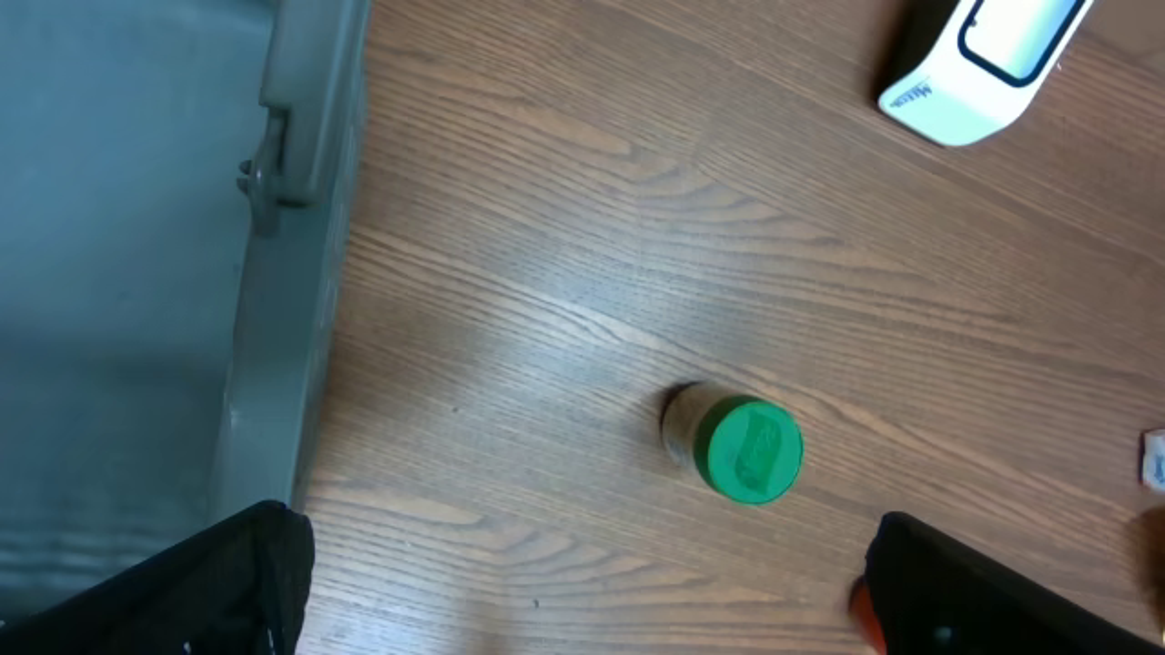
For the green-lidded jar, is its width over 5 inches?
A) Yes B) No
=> B) No
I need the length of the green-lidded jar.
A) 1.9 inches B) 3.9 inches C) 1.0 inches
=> B) 3.9 inches
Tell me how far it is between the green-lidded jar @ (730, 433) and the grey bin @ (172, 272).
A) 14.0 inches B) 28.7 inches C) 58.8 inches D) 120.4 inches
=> A) 14.0 inches
